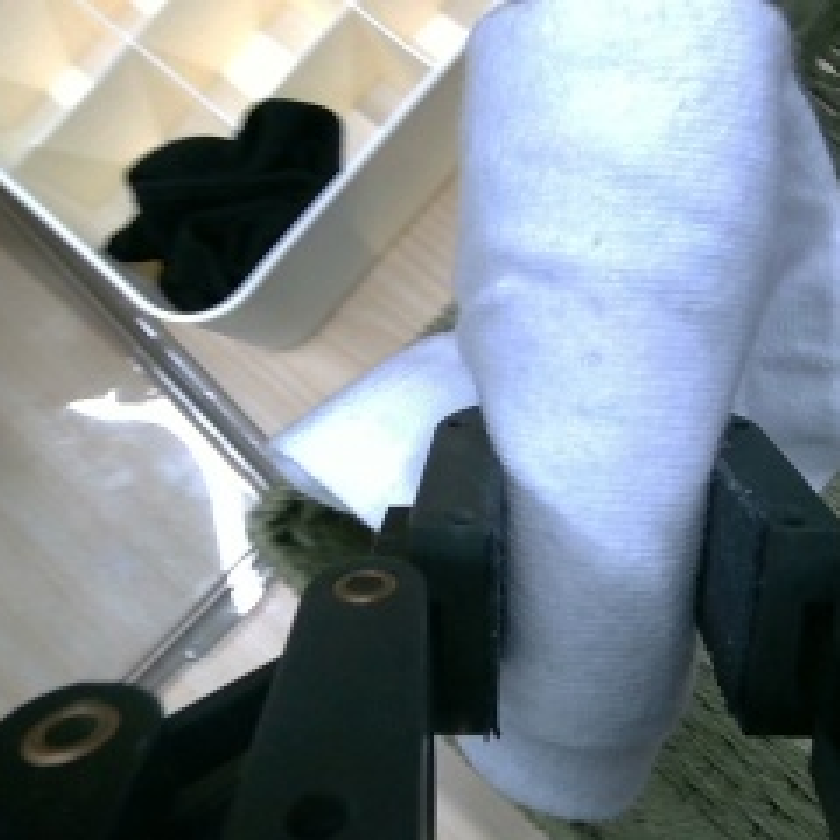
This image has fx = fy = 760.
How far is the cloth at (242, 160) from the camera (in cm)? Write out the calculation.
Real size ≈ 6.9 cm
Opposite edges: (158, 258), (293, 102)
Size in pixels = √((293 − 158)² + (258 − 102)²) = 206 px
Depth = focal length × real size ÷ size in pixels = 760 × 6.9 ÷ 206 = 25.5 cm
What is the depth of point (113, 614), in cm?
30.9
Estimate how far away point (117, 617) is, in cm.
30.8
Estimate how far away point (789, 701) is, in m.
0.077
